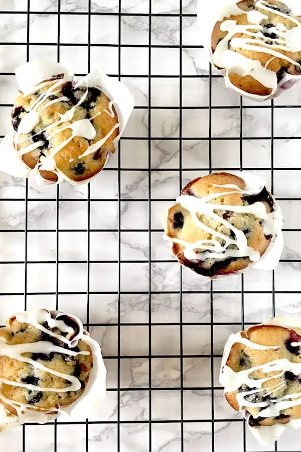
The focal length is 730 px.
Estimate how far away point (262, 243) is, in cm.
47.1
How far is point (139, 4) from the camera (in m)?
0.52
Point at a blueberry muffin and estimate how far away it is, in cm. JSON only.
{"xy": [221, 224], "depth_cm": 46.1}
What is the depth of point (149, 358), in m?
0.52
